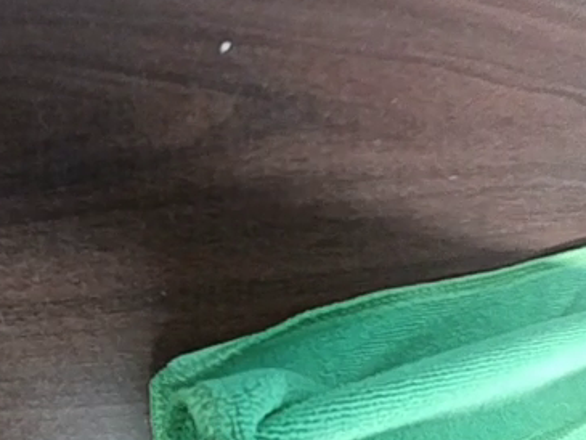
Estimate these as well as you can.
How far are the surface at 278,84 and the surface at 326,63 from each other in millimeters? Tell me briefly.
Roughly 19 millimeters in a straight line.
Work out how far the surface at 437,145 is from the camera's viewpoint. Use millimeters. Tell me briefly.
About 190 millimeters.
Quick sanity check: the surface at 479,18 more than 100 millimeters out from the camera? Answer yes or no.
Yes.
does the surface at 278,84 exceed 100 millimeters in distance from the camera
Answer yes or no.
Yes.
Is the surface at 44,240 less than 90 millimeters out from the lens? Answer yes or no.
No.
